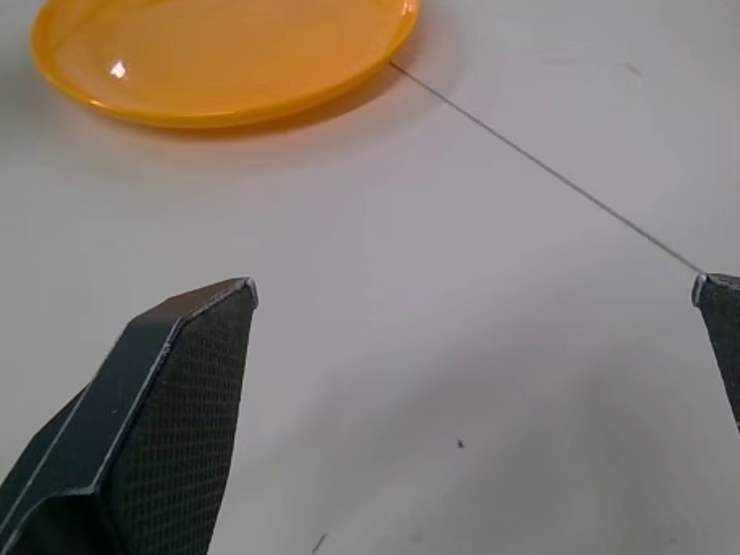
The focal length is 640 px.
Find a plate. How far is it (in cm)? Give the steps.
Pixel: (118, 38)
Edge pixels: (31, 45), (417, 7)
Size in pixels = √((417 - 31)² + (45 - 7)²) = 388 px
True size ≈ 19.5 cm
Distance from the camera = focal length × true size / size in pixels = 640 × 19.5 / 388 = 32.2 cm
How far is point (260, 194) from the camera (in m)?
0.27
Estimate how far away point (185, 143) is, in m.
0.29
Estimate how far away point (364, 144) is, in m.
0.28
